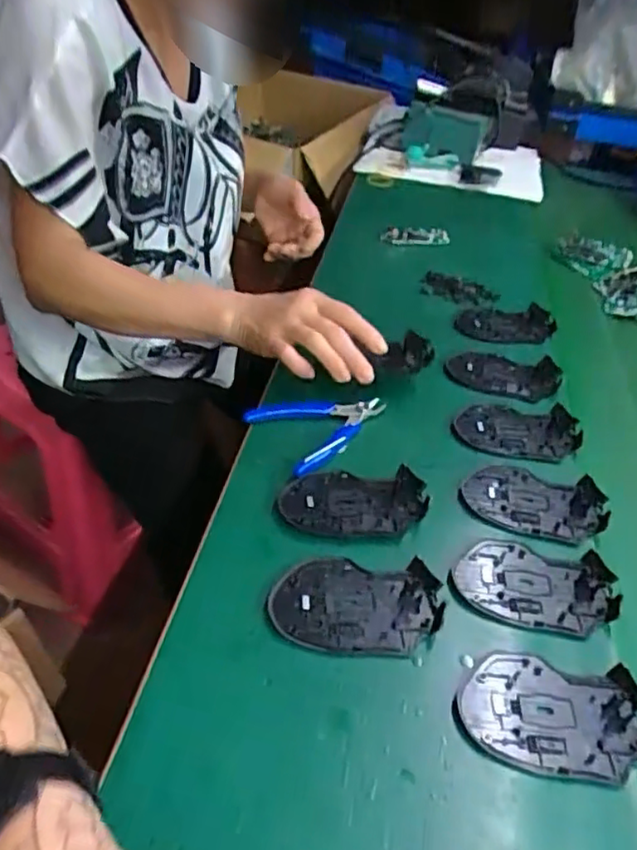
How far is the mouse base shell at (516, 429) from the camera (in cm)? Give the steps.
Edges: (453, 434), (582, 433)
True size parallel to the image plane ≈ 12.1 cm
Size in the image = √((582 - 453)² + (434 - 433)²) = 129 px
Focal length ≈ 640 px
Distance from the camera = focal length · true size / size in the image = 640 · 12.1 / 129 = 60.0 cm
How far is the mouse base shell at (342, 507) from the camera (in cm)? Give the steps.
Edges: (275, 512), (429, 500)
True size parallel to the image plane ≈ 12.3 cm
Size in the image = √((429 - 275)² + (512 - 500)²) = 154 px
Distance from the camera = focal length · true size / size in the image = 640 · 12.3 / 154 = 51.1 cm
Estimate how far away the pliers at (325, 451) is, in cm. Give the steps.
Edges: (244, 417), (386, 406)
True size parallel to the image plane ≈ 13.0 cm
Size in the image = √((386 - 244)² + (417 - 406)²) = 142 px
Distance from the camera = focal length · true size / size in the image = 640 · 13.0 / 142 = 58.6 cm
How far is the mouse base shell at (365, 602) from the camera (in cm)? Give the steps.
Edges: (265, 610), (445, 608)
True size parallel to the image plane ≈ 12.3 cm
Size in the image = √((445 - 265)² + (610 - 608)²) = 180 px
Distance from the camera = focal length · true size / size in the image = 640 · 12.3 / 180 = 43.7 cm
